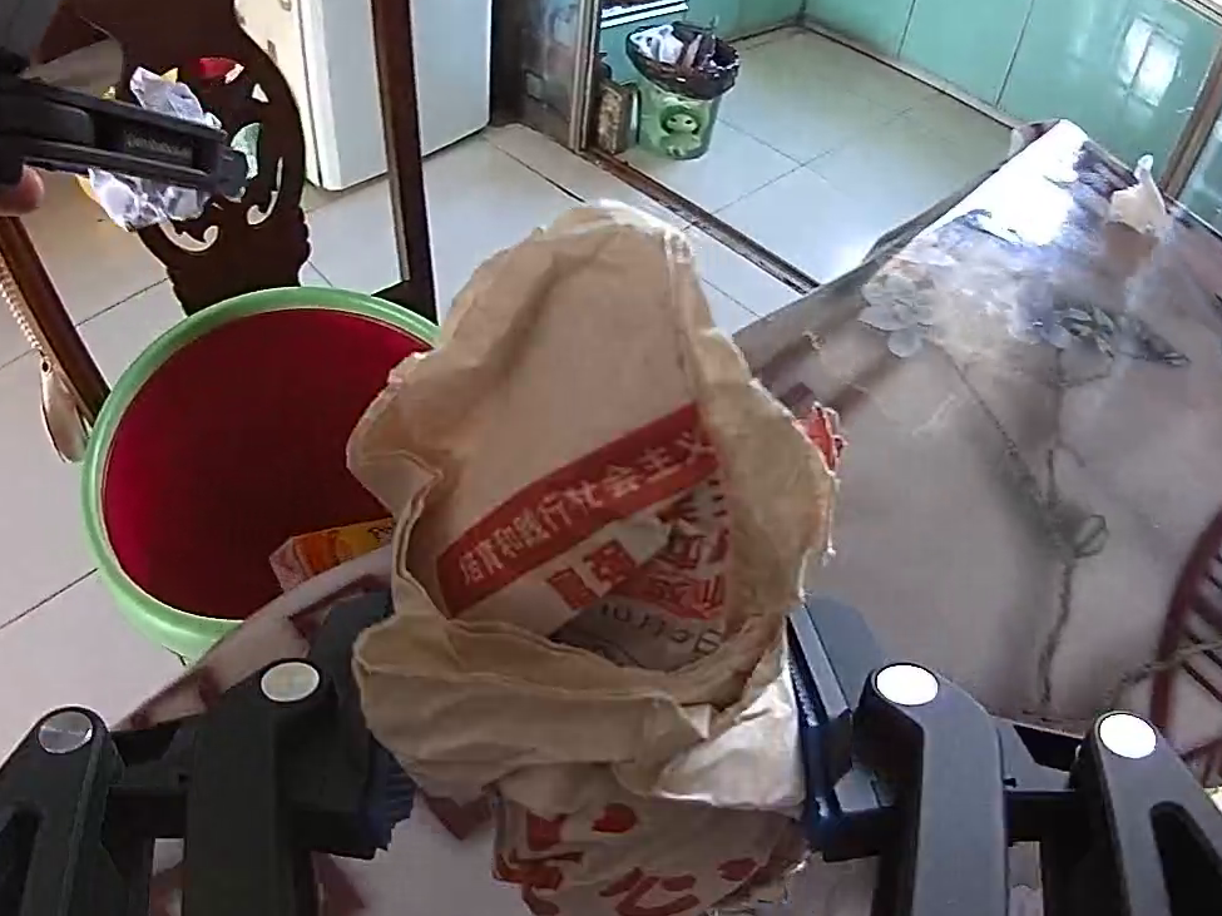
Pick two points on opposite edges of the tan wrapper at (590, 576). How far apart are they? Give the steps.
Real size ≈ 4.9 cm
Opposite edges: (390, 581), (818, 571)
Apparent size = √((818 − 390)² + (581 − 571)²) = 428 px
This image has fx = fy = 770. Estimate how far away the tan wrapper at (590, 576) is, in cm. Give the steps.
Distance from the camera = focal length × real size / apparent size = 770 × 4.9 / 428 = 8.8 cm
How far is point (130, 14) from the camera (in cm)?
43.7
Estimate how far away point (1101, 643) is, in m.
0.248
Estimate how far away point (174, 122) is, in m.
0.196
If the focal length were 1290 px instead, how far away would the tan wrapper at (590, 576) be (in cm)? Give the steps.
Distance from the camera = focal length × real size / apparent size = 1290 × 4.9 / 428 = 14.8 cm
